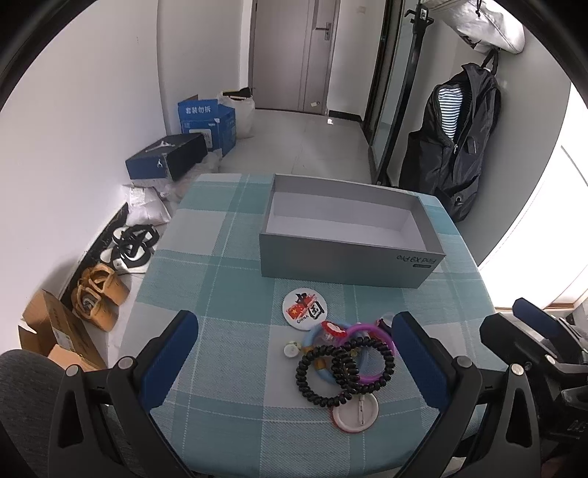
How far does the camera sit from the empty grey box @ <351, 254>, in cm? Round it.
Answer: Roughly 20 centimetres.
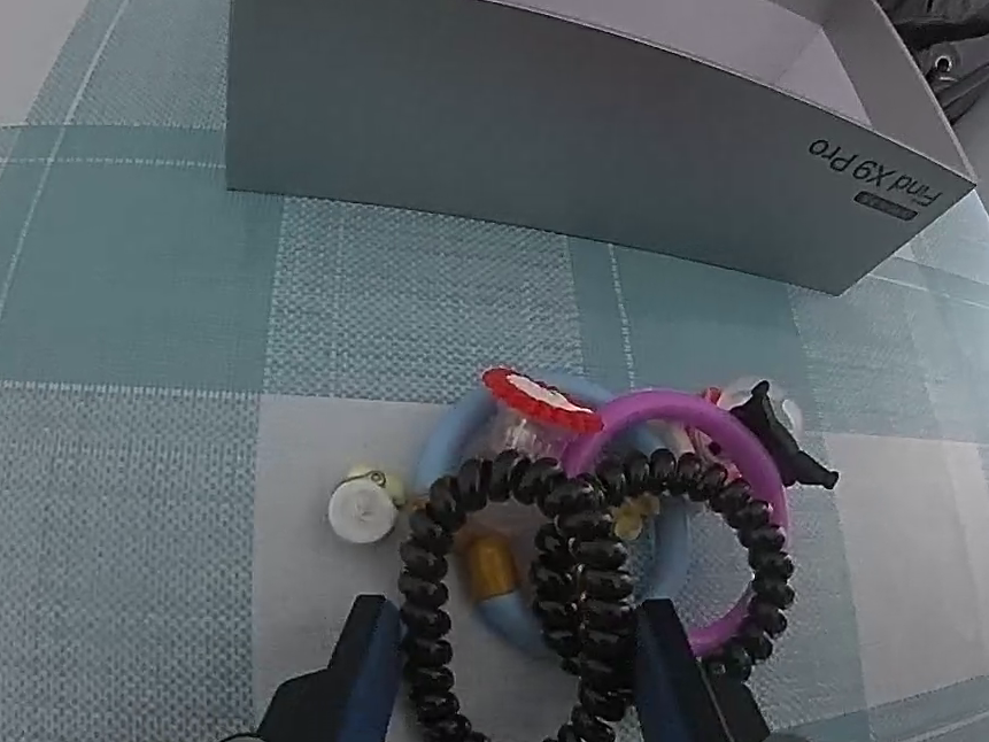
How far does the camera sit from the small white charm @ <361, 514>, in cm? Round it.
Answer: Roughly 12 centimetres.
